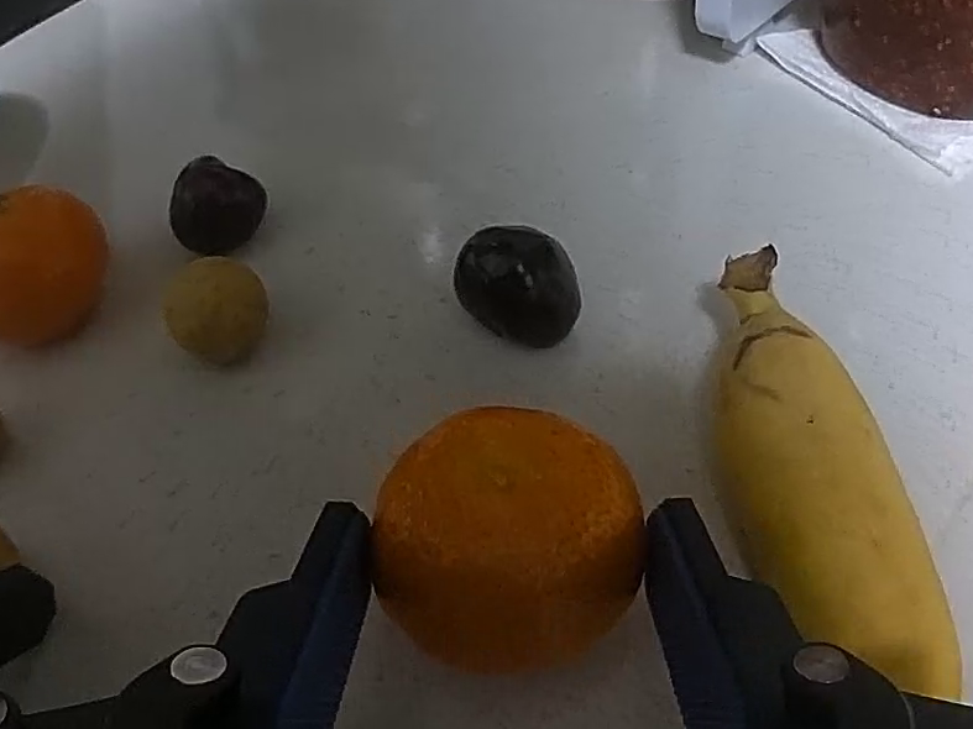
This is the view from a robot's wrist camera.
Teleop here, how wide is the orange at (511, 519) so I can set the jaws? About 42 mm
The orange at (511, 519) — depth? About 110 mm
Estimate how far the banana at (814, 492) lies from the orange at (511, 519) in the physical scene. About 54 mm
